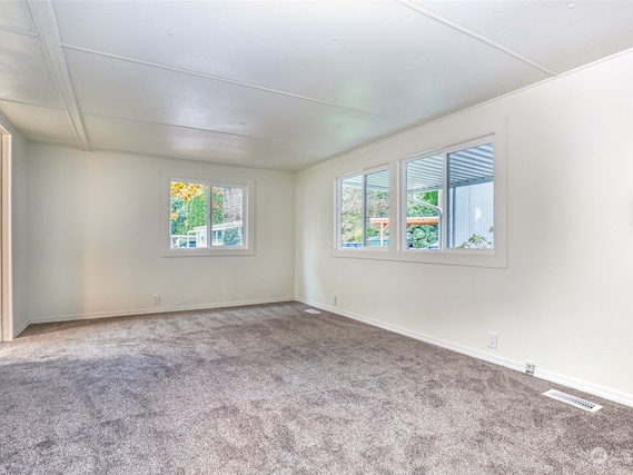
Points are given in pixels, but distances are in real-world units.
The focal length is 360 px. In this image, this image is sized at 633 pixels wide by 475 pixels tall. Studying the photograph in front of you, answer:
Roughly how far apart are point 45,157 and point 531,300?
5951 mm

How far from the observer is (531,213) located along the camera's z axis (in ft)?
9.85

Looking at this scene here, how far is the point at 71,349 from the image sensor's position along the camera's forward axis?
3659 millimetres

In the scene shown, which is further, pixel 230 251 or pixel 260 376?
pixel 230 251

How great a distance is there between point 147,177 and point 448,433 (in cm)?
515

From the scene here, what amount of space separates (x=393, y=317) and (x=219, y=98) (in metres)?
3.13

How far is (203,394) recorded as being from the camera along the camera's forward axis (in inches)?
103

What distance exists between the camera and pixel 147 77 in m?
2.83

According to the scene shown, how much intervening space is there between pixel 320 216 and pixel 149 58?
374 cm

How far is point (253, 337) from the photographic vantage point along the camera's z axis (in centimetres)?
414

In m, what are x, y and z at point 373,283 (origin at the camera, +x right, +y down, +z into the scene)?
(0.76, 0.61, 4.81)

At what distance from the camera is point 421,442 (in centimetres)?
199

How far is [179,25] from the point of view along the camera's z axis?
215 cm

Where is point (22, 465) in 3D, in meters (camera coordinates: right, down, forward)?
(-1.45, 1.12, 1.78)

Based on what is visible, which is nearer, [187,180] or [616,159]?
[616,159]

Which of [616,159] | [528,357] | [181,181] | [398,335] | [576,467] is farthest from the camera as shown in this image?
[181,181]

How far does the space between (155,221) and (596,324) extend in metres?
5.40

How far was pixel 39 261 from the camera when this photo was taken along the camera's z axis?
484 centimetres

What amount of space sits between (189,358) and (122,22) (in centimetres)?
272

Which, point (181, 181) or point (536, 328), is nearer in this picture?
point (536, 328)

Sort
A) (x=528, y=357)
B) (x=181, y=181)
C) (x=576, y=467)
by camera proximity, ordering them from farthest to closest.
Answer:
1. (x=181, y=181)
2. (x=528, y=357)
3. (x=576, y=467)

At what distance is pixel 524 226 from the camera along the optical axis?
3.05 meters

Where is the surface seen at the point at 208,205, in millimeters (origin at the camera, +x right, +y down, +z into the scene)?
(-1774, -530, 5941)
